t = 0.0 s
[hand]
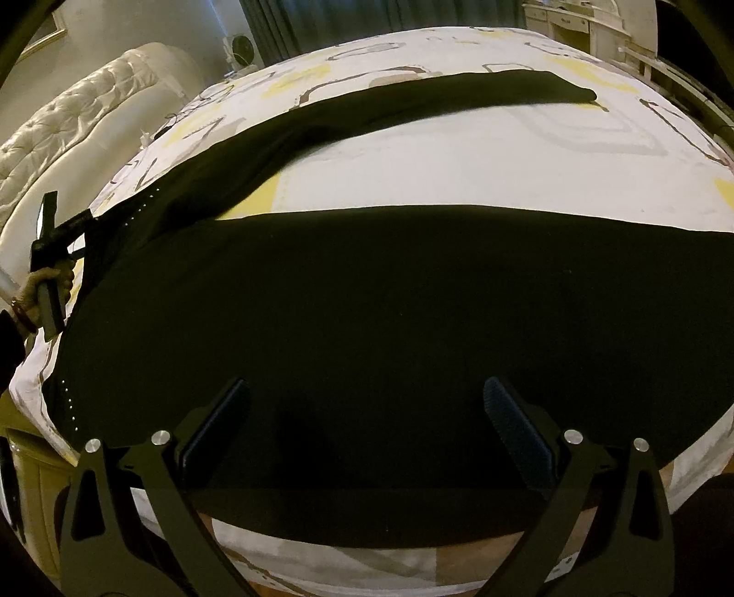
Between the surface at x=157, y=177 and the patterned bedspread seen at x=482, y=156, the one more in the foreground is the patterned bedspread seen at x=482, y=156.
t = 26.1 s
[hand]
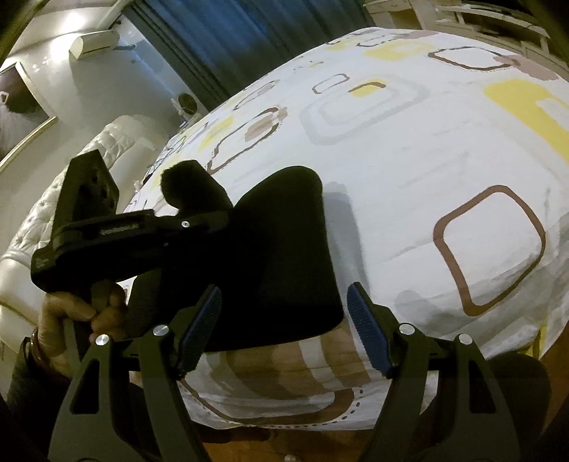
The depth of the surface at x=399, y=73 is 36cm.
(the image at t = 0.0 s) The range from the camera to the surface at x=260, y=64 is 188cm.
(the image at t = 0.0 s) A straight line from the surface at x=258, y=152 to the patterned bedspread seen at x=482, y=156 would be 23cm long.
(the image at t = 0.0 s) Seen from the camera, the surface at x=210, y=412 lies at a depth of 8cm.
